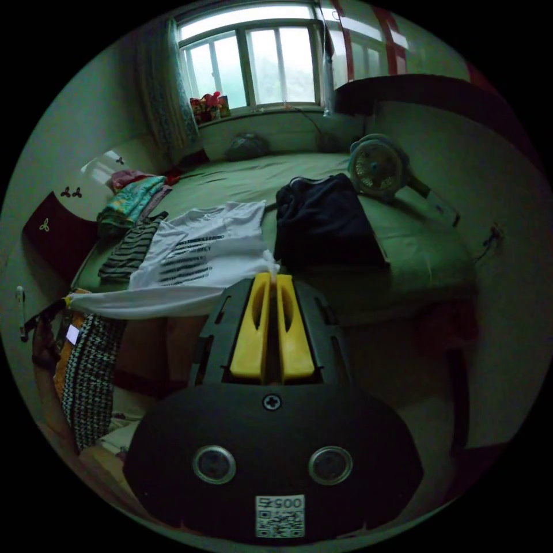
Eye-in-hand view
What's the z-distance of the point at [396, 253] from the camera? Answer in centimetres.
43.7 centimetres
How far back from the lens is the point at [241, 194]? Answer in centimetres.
73.4 centimetres
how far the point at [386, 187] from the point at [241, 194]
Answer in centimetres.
69.2 centimetres
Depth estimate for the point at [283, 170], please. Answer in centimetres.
93.4 centimetres
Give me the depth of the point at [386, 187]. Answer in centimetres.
56.5 centimetres
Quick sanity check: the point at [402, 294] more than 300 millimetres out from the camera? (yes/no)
yes
